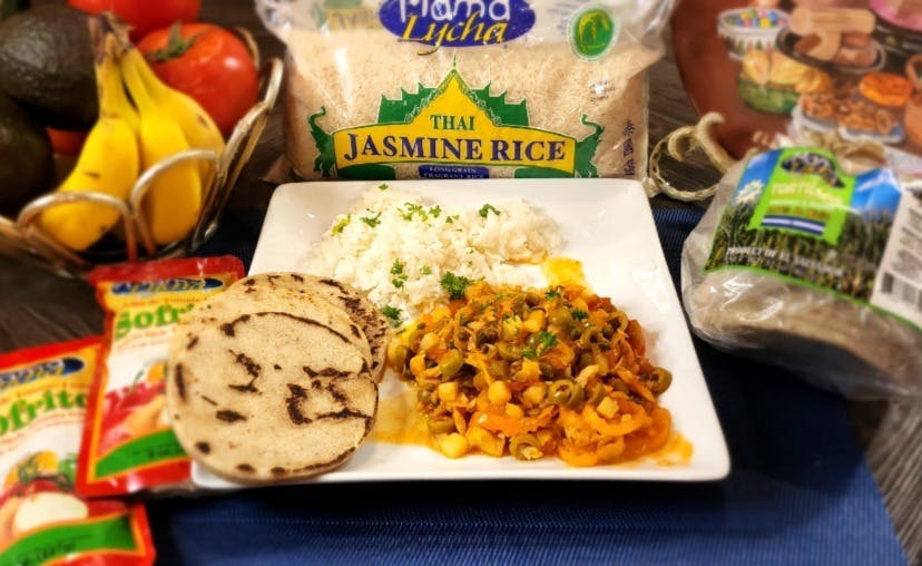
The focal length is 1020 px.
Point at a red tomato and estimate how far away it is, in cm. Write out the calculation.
Position in the image: (206, 69)
Opposite edges: (155, 31), (254, 104)
Size in pixels = √((254 - 155)² + (104 - 31)²) = 123 px
Actual size ≈ 8.1 cm
Distance from the camera = focal length × actual size / size in pixels = 1020 × 8.1 / 123 = 67.2 cm
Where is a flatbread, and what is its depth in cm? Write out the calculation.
Position in the image: (267, 396)
Opposite edges: (167, 382), (376, 409)
Size in pixels = √((376 - 167)² + (409 - 382)²) = 211 px
Actual size ≈ 12.2 cm
Distance from the camera = focal length × actual size / size in pixels = 1020 × 12.2 / 211 = 59.0 cm
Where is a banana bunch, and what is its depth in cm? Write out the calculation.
Position in the image: (137, 153)
Opposite edges: (86, 249), (157, 77)
Size in pixels = √((157 - 86)² + (249 - 77)²) = 186 px
Actual size ≈ 11.0 cm
Distance from the camera = focal length × actual size / size in pixels = 1020 × 11.0 / 186 = 60.3 cm
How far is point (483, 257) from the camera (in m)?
0.74
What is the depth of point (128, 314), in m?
0.62
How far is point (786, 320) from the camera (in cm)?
61.9
